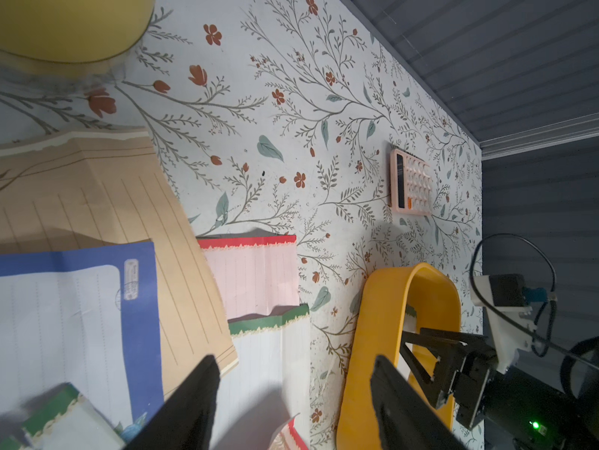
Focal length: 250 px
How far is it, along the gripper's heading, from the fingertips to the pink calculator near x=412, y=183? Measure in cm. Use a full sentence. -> Looking down the gripper's axis, the fingertips are behind the pink calculator near x=412, y=183 by 31.5 cm.
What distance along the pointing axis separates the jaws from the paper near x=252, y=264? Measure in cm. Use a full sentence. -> Along the gripper's pointing direction, the paper near x=252, y=264 lies ahead of the fingertips by 12.2 cm.
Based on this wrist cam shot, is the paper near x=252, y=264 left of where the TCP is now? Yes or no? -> Yes.
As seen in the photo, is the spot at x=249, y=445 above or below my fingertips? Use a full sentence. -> The spot at x=249, y=445 appears below the fingertips in the photo.
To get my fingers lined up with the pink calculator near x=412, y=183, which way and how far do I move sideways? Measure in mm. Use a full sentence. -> The lateral shift required before the jaws line up with the pink calculator near x=412, y=183 is 186 mm right.
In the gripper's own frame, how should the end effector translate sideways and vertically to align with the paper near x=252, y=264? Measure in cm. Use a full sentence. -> The sideways and vertical offset from the gripper's axis to the paper near x=252, y=264 is 3.6 cm left and 4.2 cm down.
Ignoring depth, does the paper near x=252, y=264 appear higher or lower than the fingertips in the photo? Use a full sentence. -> The paper near x=252, y=264 is higher in the photo.
